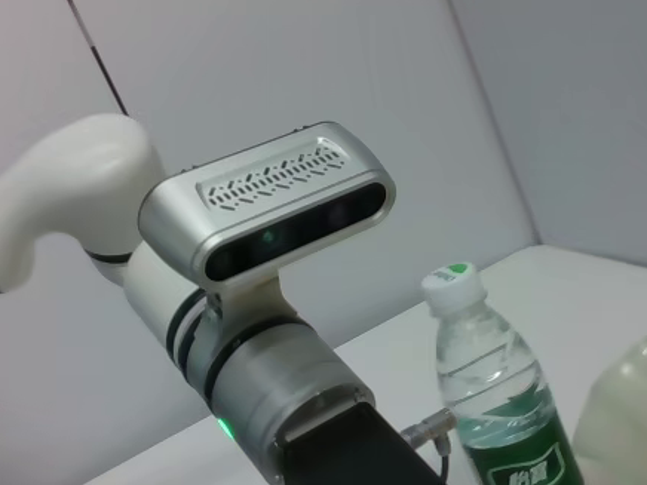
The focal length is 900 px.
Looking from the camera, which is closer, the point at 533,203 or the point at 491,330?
the point at 491,330

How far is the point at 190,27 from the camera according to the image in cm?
86.6

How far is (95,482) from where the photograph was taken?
2.857 ft

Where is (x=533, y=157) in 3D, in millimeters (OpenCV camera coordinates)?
(215, -86, 918)

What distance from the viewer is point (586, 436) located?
510 mm

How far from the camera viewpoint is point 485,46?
0.90 m

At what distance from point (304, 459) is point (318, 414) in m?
0.02

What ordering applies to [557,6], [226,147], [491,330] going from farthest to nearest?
[226,147] → [557,6] → [491,330]

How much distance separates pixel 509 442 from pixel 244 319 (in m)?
0.17

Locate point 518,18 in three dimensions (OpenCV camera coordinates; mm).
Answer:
(179, -206, 833)

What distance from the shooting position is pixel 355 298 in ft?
3.13

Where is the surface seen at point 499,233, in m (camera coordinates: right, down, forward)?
(0.194, -0.010, 0.986)

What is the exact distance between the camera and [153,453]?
88.0 centimetres

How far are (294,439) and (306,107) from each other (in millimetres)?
580

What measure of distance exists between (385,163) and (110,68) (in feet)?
0.94

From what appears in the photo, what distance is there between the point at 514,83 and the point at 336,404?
1.923ft

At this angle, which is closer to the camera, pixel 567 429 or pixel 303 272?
pixel 567 429

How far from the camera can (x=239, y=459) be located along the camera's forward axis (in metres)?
0.79

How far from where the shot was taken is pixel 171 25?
861 millimetres

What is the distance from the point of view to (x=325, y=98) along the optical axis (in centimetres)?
91.2

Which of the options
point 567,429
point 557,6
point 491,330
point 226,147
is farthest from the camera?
point 226,147

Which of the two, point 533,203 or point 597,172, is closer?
point 597,172

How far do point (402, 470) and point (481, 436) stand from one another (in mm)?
150
